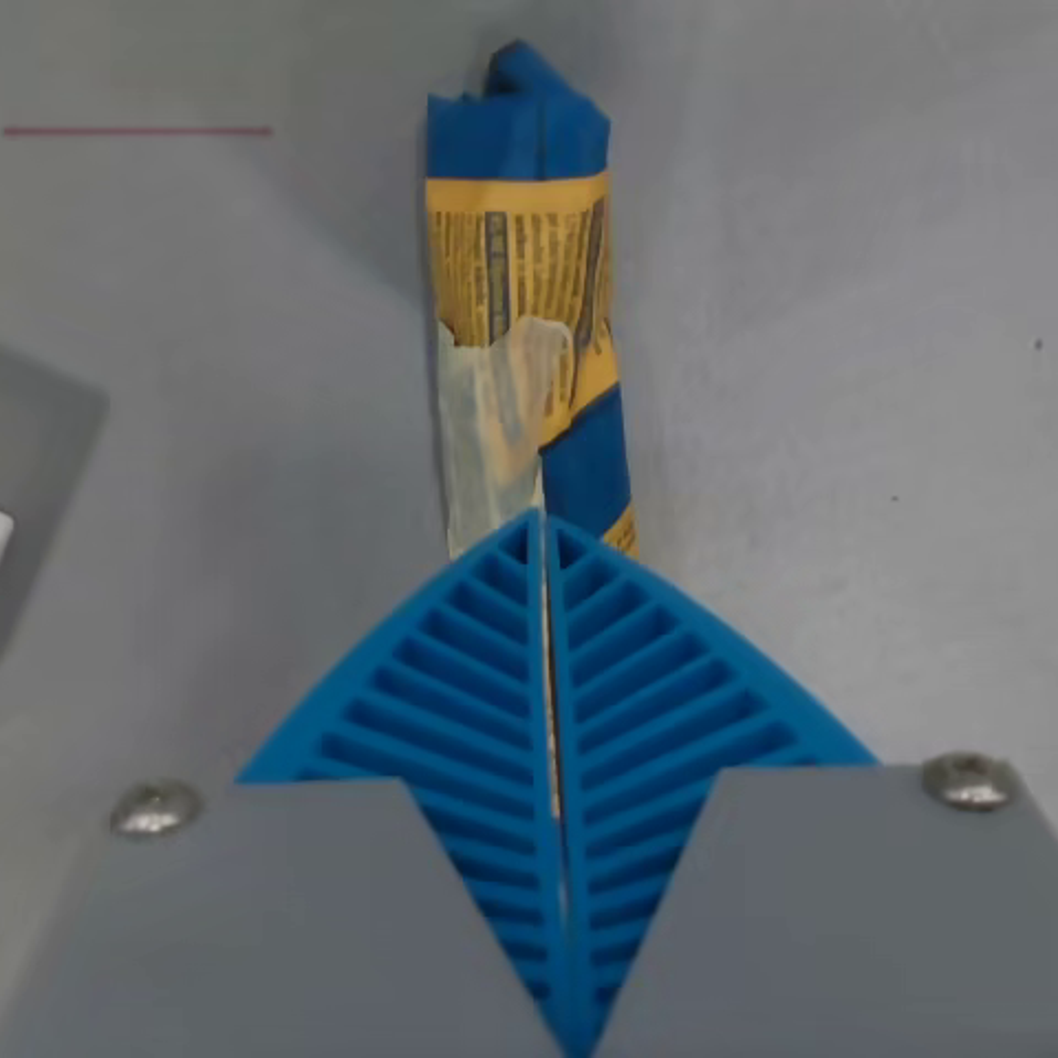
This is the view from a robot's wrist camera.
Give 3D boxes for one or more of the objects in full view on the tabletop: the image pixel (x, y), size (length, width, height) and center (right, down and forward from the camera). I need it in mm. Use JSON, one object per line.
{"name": "blue and yellow wrapper", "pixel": [519, 199], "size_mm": [85, 29, 35], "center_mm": [1, -35, 226]}

